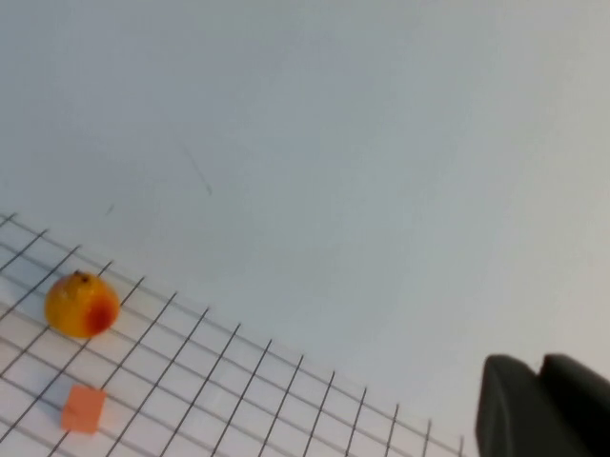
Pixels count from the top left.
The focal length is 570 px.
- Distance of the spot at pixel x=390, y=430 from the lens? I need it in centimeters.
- 73.7 cm from the camera.
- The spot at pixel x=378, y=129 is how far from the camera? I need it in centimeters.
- Roughly 54.1 cm.
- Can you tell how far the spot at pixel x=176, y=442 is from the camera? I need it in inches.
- Somewhere near 24.3 in.
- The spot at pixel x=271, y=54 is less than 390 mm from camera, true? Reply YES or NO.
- NO
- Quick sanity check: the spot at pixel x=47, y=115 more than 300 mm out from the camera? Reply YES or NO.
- YES
